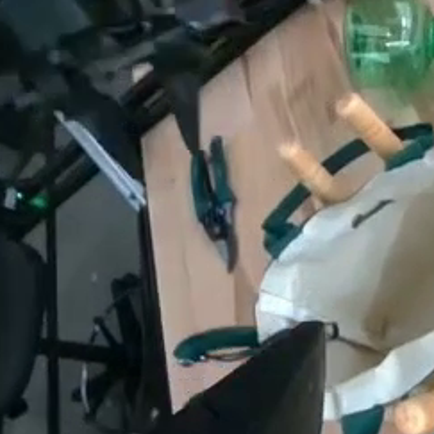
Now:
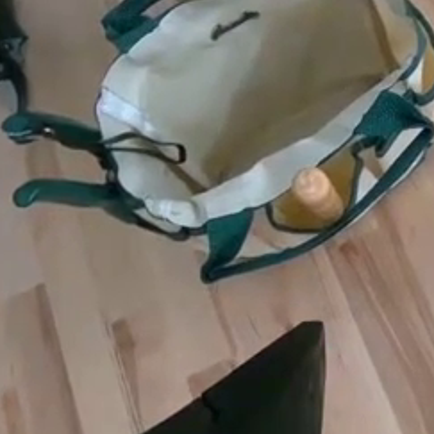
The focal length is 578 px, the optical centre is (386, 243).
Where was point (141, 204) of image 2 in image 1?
hidden
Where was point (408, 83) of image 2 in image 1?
out of view
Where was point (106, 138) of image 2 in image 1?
[261, 339]
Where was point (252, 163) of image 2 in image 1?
[409, 315]
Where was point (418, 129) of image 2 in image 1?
out of view
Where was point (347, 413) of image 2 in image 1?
out of view
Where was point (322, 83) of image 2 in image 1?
out of view
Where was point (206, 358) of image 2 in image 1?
out of view
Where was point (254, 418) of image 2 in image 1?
on the gripper
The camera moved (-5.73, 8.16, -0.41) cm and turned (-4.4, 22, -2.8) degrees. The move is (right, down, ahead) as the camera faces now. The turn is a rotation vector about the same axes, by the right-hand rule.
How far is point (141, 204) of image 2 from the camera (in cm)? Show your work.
In image 1: hidden, so can't triangulate
Estimated depth ≈ 30.7 cm
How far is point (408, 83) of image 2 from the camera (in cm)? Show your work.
In image 1: out of view, so can't triangulate
Estimated depth ≈ 31.4 cm
